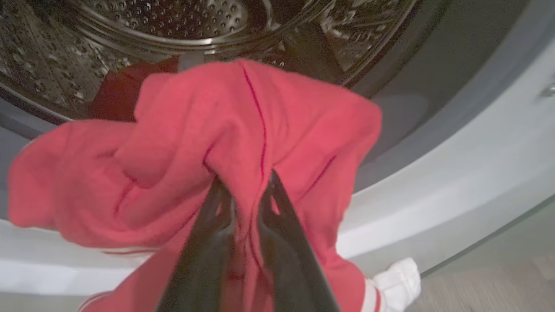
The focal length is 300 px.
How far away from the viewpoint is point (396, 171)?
0.189 m

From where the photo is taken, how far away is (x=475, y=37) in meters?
0.144

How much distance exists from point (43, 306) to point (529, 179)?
40.2cm

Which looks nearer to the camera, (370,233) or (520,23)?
(520,23)

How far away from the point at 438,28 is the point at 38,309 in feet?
1.294

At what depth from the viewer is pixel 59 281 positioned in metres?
0.238

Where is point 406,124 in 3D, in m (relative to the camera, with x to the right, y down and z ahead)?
(0.075, -0.019, 0.184)

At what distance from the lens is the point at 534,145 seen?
192mm

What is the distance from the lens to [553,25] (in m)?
0.115

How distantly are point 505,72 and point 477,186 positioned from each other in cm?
11.2

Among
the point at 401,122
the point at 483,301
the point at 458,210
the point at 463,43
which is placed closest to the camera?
the point at 463,43

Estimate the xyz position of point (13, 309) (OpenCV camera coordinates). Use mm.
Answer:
(-244, 144, 263)

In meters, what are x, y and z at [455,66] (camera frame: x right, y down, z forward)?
(0.090, -0.045, 0.156)

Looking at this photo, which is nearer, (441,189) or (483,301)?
(441,189)

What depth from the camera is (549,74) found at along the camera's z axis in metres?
0.139

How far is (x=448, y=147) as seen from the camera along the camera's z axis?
0.180 metres

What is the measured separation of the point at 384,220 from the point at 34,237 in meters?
0.260

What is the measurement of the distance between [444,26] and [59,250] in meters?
0.290

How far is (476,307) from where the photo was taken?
59.0 centimetres

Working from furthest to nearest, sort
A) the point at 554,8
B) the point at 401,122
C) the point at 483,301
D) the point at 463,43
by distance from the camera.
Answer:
1. the point at 483,301
2. the point at 401,122
3. the point at 463,43
4. the point at 554,8

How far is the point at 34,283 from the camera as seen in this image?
22.7cm
